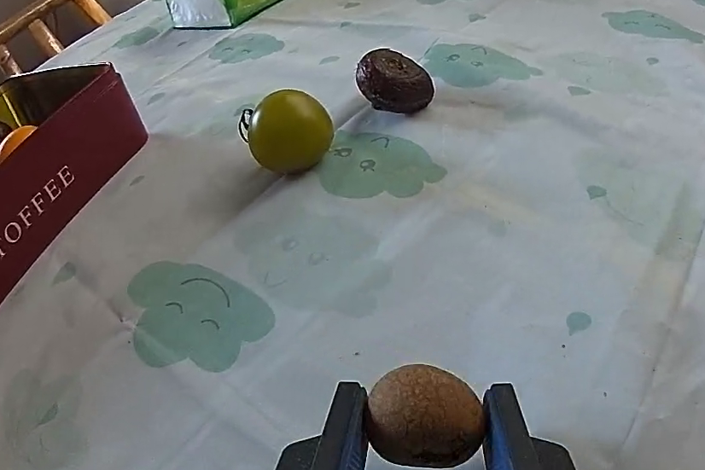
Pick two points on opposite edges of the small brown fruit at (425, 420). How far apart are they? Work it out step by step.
Real size ≈ 2.3 cm
Endpoints: (421, 468), (431, 365)
Size in the image = sqrt((431 - 421)^2 + (468 - 365)^2) = 103 px
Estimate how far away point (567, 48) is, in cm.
27.5
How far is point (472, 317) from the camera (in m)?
0.159
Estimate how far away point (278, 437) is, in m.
0.139
